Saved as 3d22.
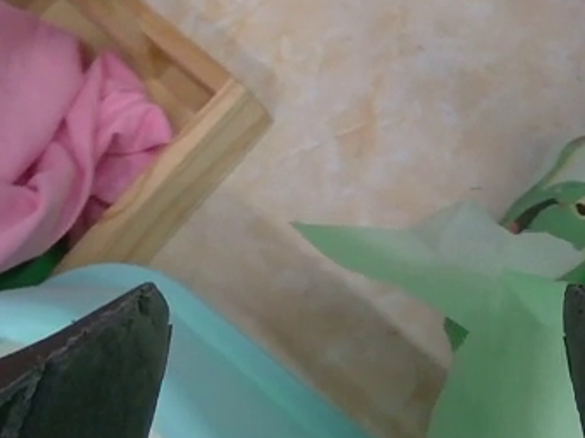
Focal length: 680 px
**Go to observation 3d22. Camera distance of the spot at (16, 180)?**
42.0 cm

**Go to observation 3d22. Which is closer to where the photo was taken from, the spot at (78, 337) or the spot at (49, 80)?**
the spot at (78, 337)

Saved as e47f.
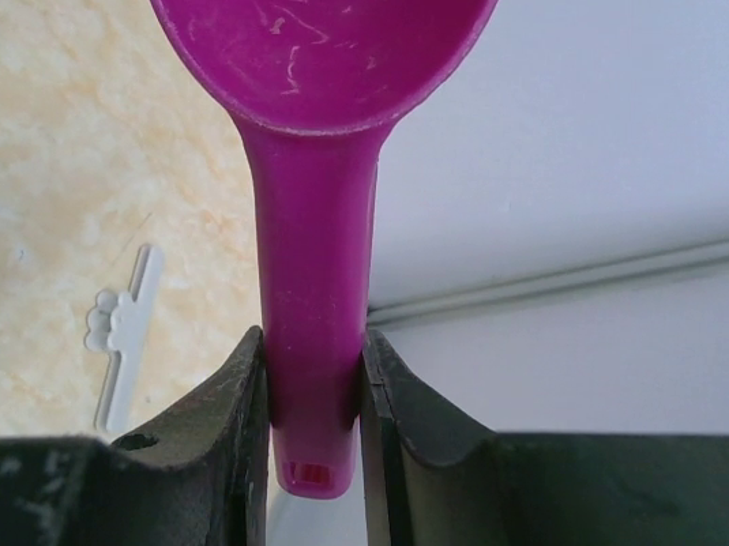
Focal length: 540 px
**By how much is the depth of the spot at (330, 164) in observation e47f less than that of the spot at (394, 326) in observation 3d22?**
32.0 cm

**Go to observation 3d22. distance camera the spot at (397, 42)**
46.8 cm

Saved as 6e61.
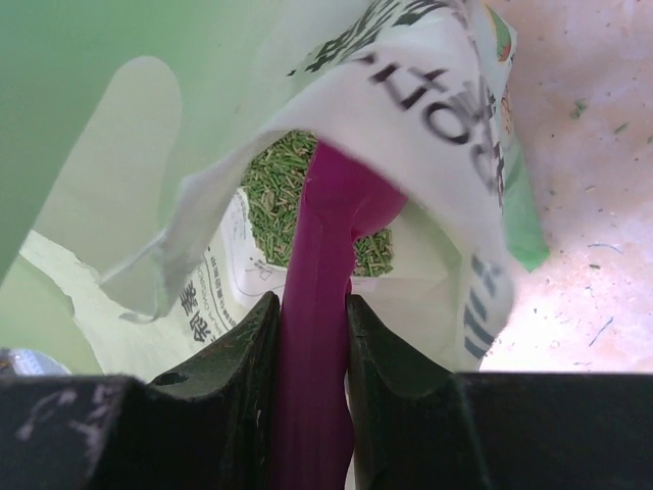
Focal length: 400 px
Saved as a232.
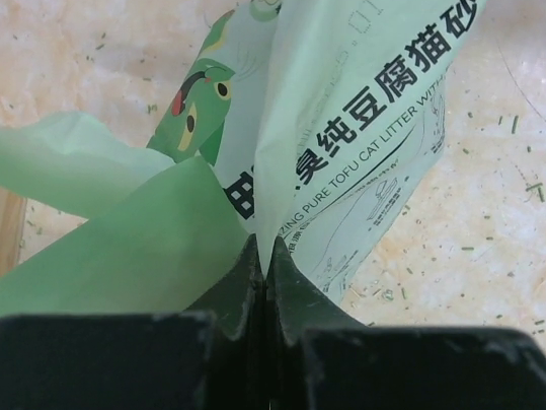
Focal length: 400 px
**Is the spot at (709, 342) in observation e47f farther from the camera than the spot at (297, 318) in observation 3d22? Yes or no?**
yes

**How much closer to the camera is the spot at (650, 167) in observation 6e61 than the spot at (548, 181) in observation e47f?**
39.4 cm

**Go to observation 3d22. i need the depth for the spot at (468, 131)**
43.4 cm

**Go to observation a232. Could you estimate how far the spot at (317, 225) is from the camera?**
15.8 cm

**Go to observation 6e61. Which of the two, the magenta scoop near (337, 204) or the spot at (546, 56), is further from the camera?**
the spot at (546, 56)

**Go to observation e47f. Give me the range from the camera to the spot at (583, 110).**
56.3 cm

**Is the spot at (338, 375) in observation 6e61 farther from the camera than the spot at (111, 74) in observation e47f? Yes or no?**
no

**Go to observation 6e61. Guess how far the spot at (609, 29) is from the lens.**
21.8 cm

